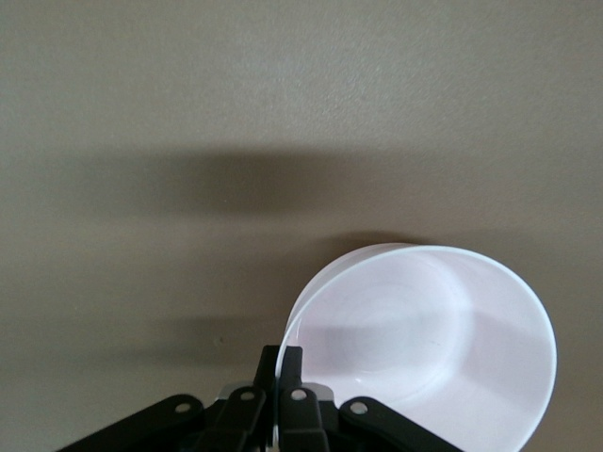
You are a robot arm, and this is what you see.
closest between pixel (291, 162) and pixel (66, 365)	Pixel (291, 162).
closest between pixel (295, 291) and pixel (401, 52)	Pixel (401, 52).
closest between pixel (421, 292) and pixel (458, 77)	Pixel (458, 77).
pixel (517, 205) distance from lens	6.8 inches.
